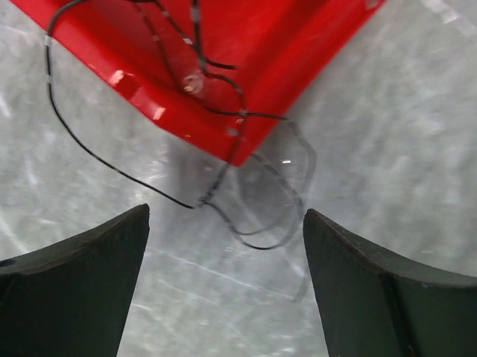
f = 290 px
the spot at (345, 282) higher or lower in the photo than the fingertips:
Lower
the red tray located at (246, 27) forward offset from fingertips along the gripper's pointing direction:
9 centimetres
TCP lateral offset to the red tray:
Right: 1 centimetre
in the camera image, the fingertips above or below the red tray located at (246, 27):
Below
